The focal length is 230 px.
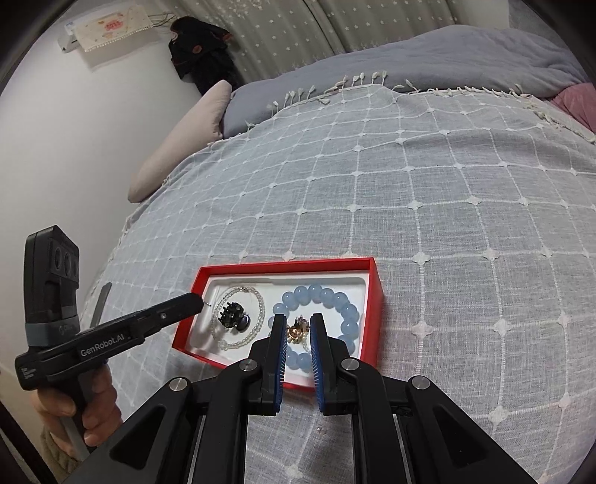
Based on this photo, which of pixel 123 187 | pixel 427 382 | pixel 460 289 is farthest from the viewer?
pixel 123 187

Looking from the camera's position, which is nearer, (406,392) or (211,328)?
(406,392)

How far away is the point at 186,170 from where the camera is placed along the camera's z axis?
705 millimetres

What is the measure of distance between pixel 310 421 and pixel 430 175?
29.6 cm

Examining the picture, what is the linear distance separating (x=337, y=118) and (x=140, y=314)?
52.2 cm

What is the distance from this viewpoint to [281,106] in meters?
0.585

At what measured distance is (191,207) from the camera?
498 mm

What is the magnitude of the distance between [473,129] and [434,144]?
0.237ft

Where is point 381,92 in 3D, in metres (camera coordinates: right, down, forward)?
(0.195, -0.402, 0.408)

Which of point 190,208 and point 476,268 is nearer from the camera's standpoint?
point 476,268

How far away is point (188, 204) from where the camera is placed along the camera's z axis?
51.3 centimetres

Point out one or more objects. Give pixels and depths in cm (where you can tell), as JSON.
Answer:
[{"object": "blue bead bracelet", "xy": [317, 292]}, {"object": "pillow", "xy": [179, 149], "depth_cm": 73.9}, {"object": "clear bead necklace", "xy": [238, 344]}, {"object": "red box", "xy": [374, 294], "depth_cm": 14.9}]

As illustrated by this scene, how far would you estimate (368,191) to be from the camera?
270 mm

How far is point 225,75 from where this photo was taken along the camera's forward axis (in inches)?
62.55

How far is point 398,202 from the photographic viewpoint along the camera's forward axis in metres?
0.242

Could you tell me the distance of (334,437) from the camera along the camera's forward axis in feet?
0.456

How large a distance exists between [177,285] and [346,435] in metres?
0.326

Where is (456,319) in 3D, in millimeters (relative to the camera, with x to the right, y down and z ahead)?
(126, 46, 149)
